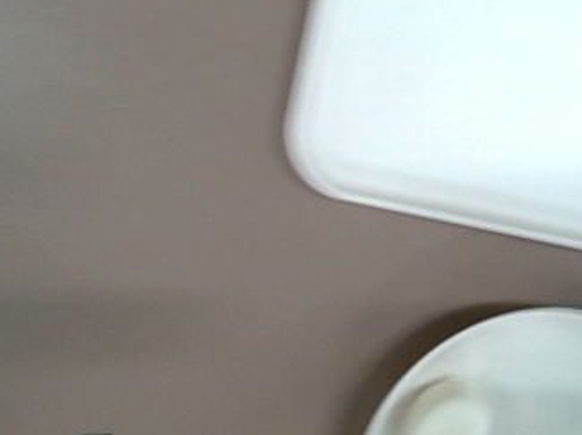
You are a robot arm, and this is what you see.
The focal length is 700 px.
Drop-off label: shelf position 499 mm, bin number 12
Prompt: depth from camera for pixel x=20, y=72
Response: 354 mm

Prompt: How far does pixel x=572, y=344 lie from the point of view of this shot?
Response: 374 mm

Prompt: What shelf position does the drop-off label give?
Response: The label gives a shelf position of 499 mm.

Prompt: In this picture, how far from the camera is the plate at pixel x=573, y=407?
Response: 383 mm

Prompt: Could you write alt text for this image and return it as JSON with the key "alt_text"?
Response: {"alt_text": "Blurry close-up of a white rounded-corner tray-like object and part of a round white dish on a brownish-grey surface"}

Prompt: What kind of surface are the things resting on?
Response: A plain brownish-grey surface

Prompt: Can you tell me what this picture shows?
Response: A slightly blurry view of a plain brownish-grey surface, with a white rounded-corner tray-like object at the upper right and part of a round white dish with something pale in it at the lower right.

